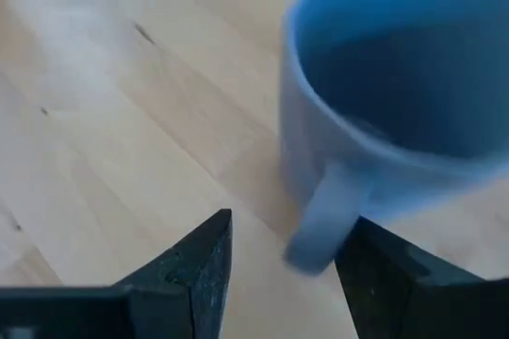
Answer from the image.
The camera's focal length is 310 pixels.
- Reading the scene right to left like a line of text, which comes first, the mug or the white handle?
= the mug
- Explaining to a person looking back at the camera: is the white handle on their left or right relative to the mug?
= right
- Rejecting the object shown higher in the frame, which of the mug or the white handle would be chosen?
= the white handle
